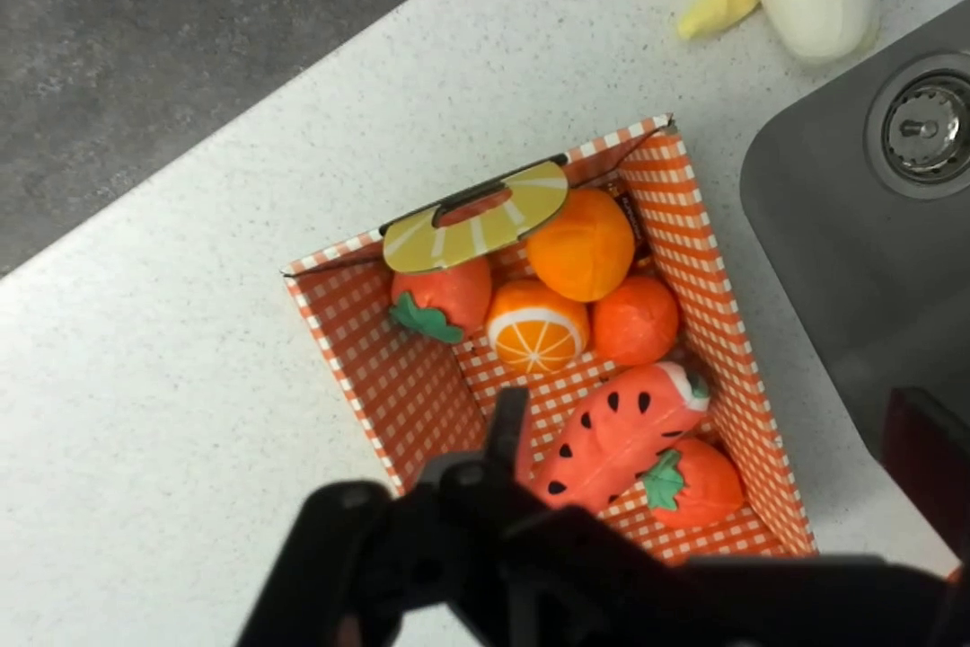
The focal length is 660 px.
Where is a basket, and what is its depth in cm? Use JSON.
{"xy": [420, 385], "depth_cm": 34.9}
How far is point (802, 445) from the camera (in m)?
0.43
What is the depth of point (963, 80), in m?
0.36
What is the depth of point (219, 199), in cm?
36.9
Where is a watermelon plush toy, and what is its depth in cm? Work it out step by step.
Location: (629, 420)
Opposite edges: (584, 399), (648, 468)
Apparent size = sqrt((648 - 584)^2 + (468 - 399)^2) = 94 px
True size: about 5.3 cm
Depth = focal length * true size / apparent size = 660 * 5.3 / 94 = 37.2 cm
